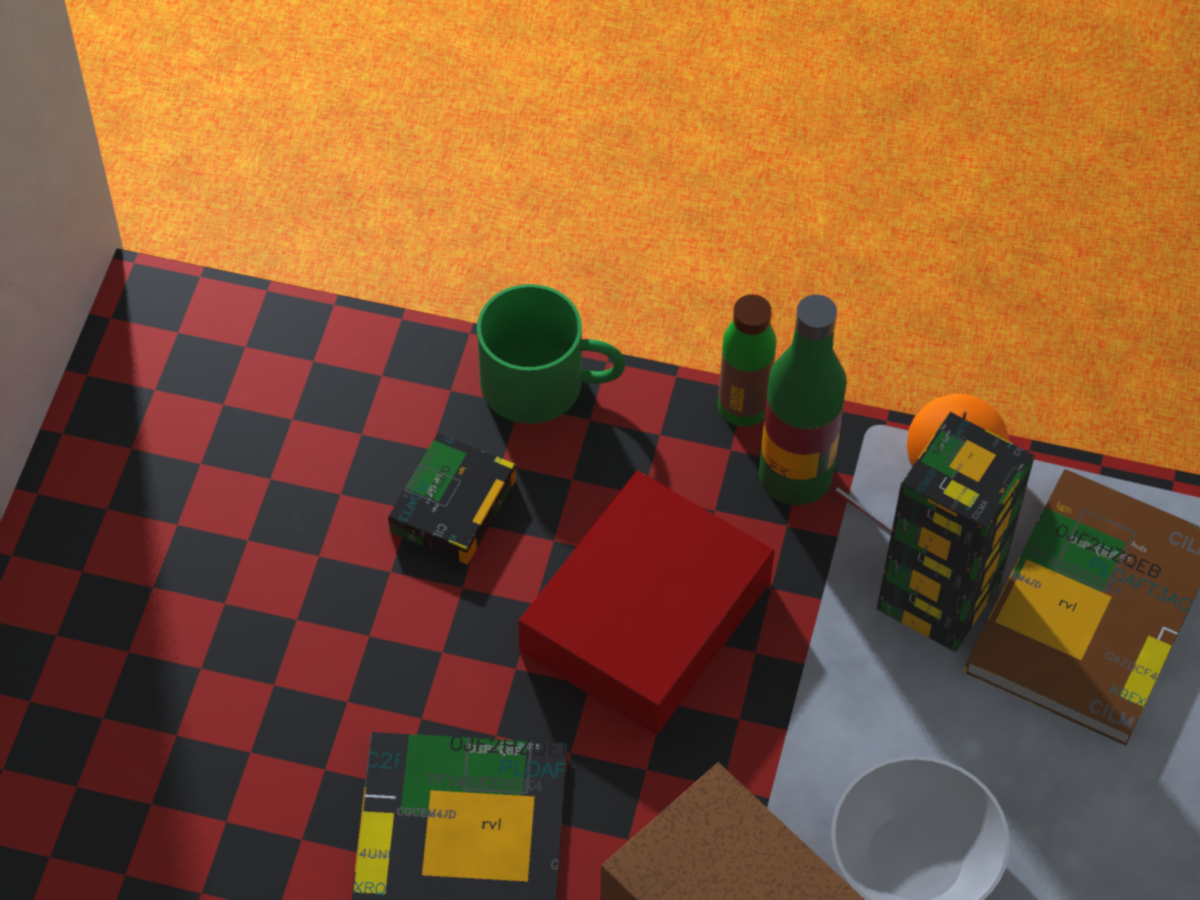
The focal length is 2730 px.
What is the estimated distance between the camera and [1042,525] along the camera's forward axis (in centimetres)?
217.3

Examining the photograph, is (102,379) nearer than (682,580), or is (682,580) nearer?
(682,580)

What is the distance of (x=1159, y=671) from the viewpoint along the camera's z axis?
2.105 m

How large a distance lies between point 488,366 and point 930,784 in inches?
19.26

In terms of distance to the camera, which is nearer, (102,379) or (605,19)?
(102,379)

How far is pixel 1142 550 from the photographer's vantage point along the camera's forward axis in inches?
85.12

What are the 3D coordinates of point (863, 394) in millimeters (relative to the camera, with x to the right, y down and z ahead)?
(298, -63, 3084)

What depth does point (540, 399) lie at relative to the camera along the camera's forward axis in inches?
87.23

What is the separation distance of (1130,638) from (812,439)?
0.292 meters

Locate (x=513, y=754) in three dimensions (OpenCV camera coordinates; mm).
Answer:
(-66, 232, 2073)

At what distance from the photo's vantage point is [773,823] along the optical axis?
1971mm

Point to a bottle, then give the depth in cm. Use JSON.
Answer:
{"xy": [804, 409], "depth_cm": 208.6}

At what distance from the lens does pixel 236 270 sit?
3169 mm

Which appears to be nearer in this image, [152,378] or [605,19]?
[152,378]

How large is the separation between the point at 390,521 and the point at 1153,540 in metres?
0.607

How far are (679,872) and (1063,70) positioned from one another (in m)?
1.667

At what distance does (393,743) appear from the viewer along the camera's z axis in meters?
2.078

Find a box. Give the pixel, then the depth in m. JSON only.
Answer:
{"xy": [452, 498], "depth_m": 2.176}

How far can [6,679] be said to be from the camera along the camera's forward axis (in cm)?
211.6
